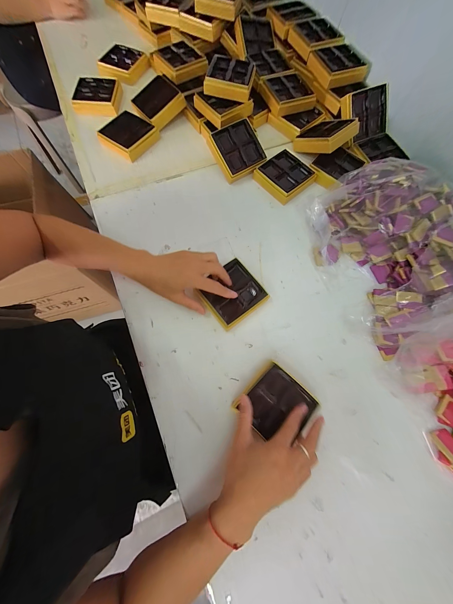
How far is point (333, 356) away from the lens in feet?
1.241

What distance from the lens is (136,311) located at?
38.8cm

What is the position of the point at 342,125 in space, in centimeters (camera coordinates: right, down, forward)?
(25.4, -38.6, 47.7)

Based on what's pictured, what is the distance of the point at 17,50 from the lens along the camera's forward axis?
2.843ft

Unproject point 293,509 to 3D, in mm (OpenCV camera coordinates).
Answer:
(95, 294, 309)

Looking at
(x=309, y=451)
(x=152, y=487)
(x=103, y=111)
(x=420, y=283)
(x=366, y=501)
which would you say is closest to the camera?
(x=309, y=451)

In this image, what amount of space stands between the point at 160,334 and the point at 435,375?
0.468 metres

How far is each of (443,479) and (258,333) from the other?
0.347 meters

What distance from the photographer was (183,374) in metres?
0.360

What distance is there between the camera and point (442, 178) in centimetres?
43.4

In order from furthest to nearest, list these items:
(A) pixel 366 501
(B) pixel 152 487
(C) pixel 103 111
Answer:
1. (C) pixel 103 111
2. (B) pixel 152 487
3. (A) pixel 366 501

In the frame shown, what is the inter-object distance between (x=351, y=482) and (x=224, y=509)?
204 millimetres

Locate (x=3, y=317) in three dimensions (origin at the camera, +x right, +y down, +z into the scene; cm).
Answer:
(-20.7, 1.4, 20.2)

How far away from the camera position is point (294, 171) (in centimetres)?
47.9

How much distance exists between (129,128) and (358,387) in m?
0.717

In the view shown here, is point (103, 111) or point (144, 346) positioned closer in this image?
point (144, 346)

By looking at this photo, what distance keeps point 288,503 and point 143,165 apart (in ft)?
2.263

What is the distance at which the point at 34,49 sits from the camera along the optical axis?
86.1 cm

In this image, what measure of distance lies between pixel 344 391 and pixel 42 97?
1.633 meters

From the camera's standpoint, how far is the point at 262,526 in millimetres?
300

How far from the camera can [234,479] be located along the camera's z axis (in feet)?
0.845

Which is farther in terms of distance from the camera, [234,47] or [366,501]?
[234,47]

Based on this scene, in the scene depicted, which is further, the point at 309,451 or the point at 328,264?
the point at 328,264
